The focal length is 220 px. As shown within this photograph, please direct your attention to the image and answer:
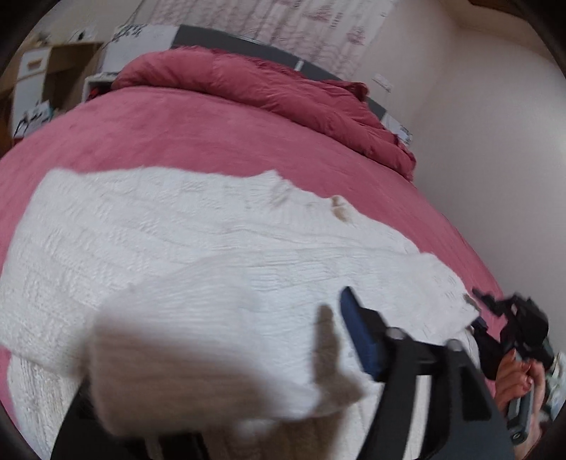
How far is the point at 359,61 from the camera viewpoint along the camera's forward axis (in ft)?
4.344

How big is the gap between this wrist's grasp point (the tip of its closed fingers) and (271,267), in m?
0.025

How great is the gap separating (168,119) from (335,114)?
0.811 metres

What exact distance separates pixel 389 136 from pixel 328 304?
142.1 cm

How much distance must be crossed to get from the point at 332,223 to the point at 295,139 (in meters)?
0.420

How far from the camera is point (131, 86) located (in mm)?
537

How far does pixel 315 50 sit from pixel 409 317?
1843mm

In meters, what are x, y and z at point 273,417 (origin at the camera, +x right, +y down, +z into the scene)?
(-0.004, 0.083, 0.076)

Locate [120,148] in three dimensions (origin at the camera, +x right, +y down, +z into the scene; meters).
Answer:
(-0.211, -0.117, 0.209)

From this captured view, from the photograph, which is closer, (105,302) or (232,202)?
(105,302)

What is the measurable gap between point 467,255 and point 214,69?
1224 millimetres

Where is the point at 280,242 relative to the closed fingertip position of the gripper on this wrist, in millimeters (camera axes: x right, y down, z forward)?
(-2, -31, 50)

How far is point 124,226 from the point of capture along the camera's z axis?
11.7 centimetres

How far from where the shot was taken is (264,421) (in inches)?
2.89

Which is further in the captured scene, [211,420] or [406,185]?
[406,185]

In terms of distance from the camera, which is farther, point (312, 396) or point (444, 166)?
point (444, 166)

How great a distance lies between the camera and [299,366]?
10.2 cm

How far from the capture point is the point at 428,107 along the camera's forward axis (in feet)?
5.618

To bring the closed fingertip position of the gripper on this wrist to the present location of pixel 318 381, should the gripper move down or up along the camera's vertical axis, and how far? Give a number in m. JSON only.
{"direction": "down", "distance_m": 0.043}

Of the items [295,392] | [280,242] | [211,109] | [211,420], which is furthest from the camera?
[211,109]

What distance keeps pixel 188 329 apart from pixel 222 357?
0.064ft

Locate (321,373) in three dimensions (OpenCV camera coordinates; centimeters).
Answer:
(2.1, 7.5, 10.3)

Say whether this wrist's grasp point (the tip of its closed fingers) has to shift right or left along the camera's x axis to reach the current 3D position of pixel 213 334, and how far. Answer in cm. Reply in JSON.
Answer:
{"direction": "left", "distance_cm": 3.2}

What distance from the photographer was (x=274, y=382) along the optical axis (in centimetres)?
8.7

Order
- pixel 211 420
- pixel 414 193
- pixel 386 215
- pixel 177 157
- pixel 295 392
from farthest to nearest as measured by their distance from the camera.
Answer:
pixel 414 193 → pixel 386 215 → pixel 177 157 → pixel 295 392 → pixel 211 420

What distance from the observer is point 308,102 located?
0.831 meters

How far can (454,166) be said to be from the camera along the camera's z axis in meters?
1.480
